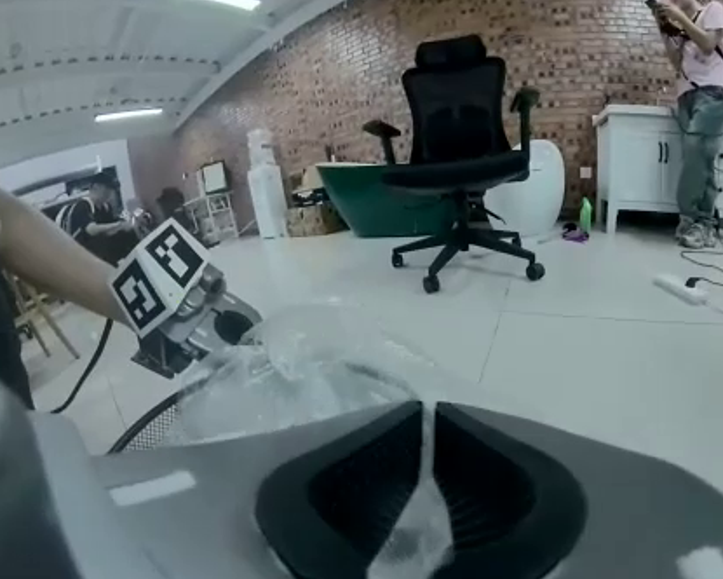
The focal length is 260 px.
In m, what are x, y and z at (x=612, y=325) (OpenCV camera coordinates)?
(0.638, 0.102, 0.481)

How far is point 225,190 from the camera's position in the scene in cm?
394.0

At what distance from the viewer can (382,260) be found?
4.735 feet

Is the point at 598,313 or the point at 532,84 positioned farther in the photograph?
the point at 532,84

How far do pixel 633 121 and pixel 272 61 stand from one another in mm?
3843

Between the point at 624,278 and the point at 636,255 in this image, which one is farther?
the point at 636,255

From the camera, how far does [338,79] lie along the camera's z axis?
7.673 ft

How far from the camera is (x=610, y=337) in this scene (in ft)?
1.467

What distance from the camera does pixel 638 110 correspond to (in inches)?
29.74

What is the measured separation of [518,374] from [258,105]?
4131 mm

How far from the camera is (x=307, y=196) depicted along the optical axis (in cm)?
265.5

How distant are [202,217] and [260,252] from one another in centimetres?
254.4

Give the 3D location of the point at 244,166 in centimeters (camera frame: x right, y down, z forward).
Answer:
(-179.6, -177.4, 371.8)

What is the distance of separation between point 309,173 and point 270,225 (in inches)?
34.18

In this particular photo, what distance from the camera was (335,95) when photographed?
2.434 metres

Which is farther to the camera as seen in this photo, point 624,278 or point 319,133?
point 319,133

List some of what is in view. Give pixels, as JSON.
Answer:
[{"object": "person", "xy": [695, 107]}, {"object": "bag", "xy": [398, 541]}]

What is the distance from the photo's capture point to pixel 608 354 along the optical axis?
0.407 m
